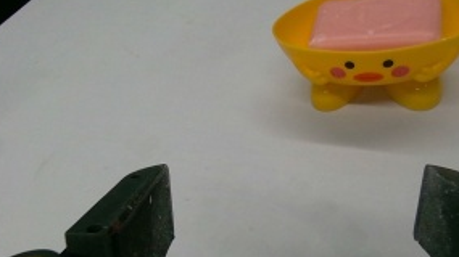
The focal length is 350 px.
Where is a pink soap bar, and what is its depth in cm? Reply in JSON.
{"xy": [385, 21], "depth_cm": 20.5}
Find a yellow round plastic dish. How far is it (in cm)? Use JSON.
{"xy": [411, 82], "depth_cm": 22.1}
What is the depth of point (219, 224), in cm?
21.7
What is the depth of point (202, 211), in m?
0.227
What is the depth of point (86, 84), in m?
0.366
